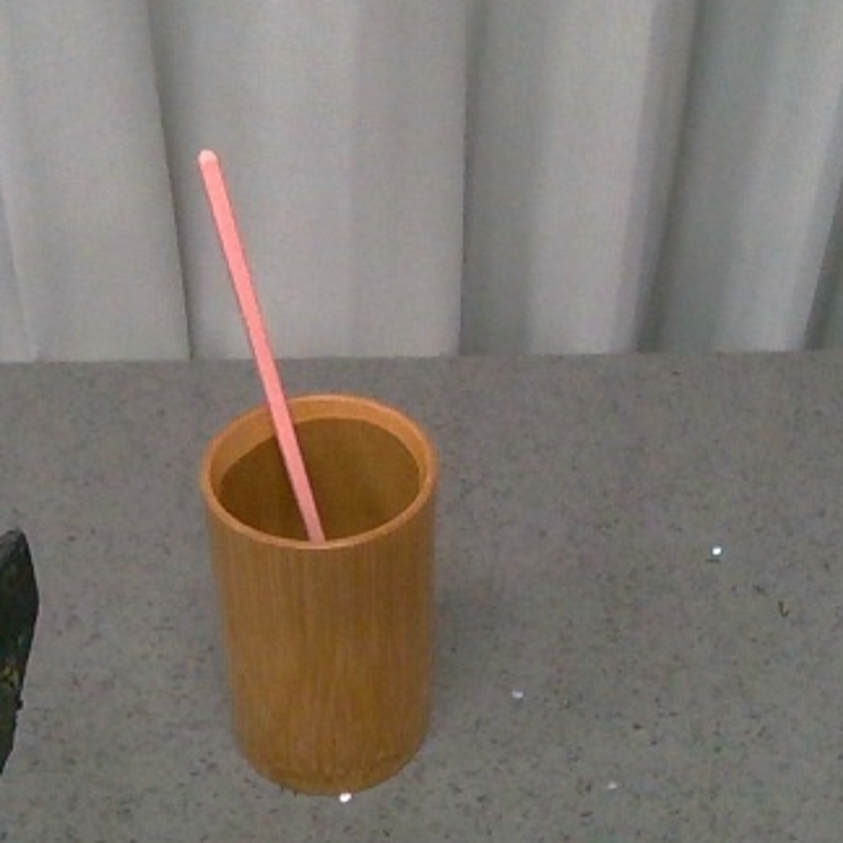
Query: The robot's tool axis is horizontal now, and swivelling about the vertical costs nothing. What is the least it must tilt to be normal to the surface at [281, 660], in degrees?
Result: 1
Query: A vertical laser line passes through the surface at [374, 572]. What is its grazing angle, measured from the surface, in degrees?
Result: 0
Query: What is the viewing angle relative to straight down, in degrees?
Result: 54
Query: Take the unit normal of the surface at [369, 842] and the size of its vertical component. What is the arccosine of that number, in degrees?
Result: 0
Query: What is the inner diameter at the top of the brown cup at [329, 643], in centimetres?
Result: 7.5
